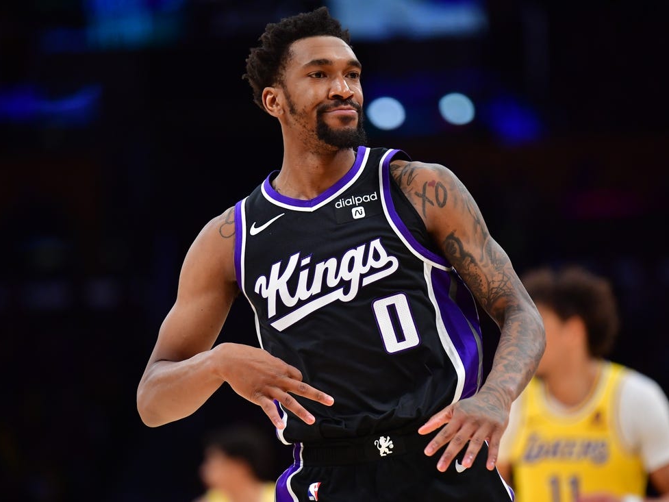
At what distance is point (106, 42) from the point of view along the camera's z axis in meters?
25.9

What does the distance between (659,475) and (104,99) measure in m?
17.9

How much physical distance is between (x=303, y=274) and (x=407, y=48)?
63.2 feet

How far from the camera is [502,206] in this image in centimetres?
2520

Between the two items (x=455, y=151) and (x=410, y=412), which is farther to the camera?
(x=455, y=151)

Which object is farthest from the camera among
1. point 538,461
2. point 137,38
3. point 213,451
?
point 137,38

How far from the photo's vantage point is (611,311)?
10886mm

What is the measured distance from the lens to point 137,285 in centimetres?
2619

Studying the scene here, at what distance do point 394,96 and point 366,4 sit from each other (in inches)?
59.0

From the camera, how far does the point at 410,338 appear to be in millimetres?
6186

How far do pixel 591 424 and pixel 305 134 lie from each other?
3.66 meters

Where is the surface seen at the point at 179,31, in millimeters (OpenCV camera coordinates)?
(-2005, -2839, 25486)

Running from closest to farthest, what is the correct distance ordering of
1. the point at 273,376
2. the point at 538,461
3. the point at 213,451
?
the point at 273,376 → the point at 538,461 → the point at 213,451

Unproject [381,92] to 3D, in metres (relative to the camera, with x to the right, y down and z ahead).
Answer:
(0.63, -2.11, 26.07)

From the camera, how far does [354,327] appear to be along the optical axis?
20.5 ft

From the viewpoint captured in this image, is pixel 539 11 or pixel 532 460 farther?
pixel 539 11

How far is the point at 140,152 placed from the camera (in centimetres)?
2901

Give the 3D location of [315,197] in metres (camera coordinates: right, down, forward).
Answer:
(-0.07, -0.18, 6.79)

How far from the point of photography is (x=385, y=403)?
612cm

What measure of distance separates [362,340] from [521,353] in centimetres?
55

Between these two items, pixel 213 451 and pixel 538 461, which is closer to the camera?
pixel 538 461

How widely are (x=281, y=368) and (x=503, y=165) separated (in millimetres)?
22830

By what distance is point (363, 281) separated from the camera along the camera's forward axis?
20.7ft
